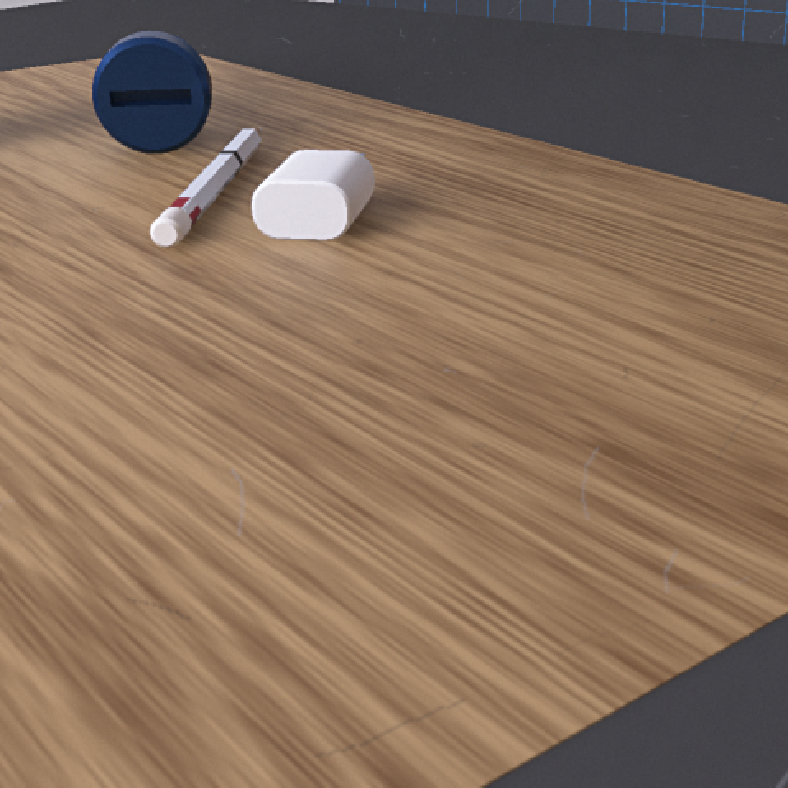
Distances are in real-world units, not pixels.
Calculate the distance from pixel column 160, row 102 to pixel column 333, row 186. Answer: Approximately 11.9 cm
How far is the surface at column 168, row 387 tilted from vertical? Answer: Approximately 90 deg
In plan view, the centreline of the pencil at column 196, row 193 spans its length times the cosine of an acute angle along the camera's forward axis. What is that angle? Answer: Approximately 7 deg
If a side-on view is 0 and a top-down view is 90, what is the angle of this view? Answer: Approximately 24 deg
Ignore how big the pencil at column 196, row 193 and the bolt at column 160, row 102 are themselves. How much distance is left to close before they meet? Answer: Approximately 1.2 cm
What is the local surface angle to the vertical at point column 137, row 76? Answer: Approximately 0 deg
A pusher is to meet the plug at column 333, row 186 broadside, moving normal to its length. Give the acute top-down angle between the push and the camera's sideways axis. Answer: Approximately 11 deg
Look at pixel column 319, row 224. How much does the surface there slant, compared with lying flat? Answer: Approximately 90 deg
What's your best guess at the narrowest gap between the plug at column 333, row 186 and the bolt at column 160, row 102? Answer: Approximately 6.2 cm
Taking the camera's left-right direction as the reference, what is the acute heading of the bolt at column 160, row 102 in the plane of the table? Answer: Approximately 86 deg
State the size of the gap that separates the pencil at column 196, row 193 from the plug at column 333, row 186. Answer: Approximately 1.7 cm
